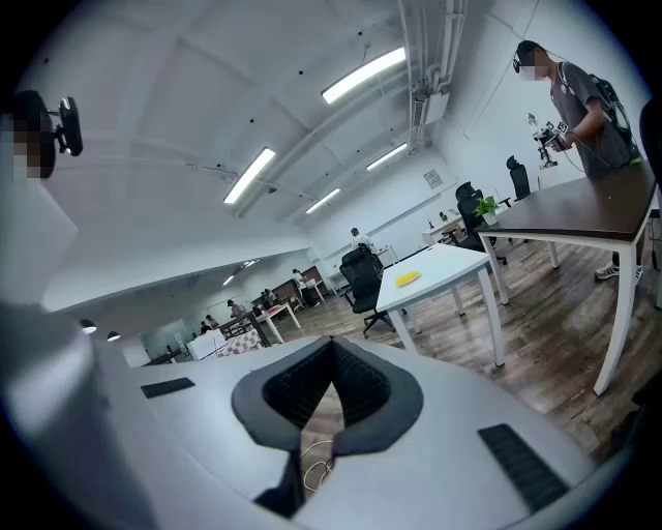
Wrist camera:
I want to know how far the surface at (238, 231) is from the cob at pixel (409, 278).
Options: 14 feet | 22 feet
14 feet
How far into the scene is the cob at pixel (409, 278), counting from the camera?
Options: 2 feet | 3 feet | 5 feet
3 feet
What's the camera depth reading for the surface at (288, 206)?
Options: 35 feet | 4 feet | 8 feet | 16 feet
16 feet
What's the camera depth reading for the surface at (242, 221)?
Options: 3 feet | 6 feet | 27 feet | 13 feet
13 feet
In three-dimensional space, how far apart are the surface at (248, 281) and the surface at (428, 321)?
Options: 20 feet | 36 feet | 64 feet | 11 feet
20 feet
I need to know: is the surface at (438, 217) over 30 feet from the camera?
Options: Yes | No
No
